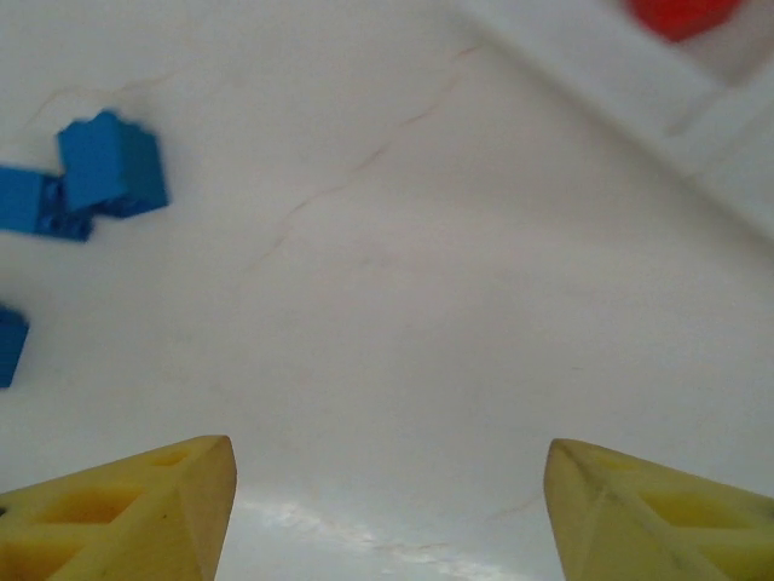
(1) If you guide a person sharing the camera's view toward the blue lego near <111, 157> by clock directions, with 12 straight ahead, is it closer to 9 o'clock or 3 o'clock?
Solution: 9 o'clock
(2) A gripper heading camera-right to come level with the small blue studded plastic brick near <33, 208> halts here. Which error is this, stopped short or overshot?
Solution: overshot
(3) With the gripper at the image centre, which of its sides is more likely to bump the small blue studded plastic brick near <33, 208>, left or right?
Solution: left
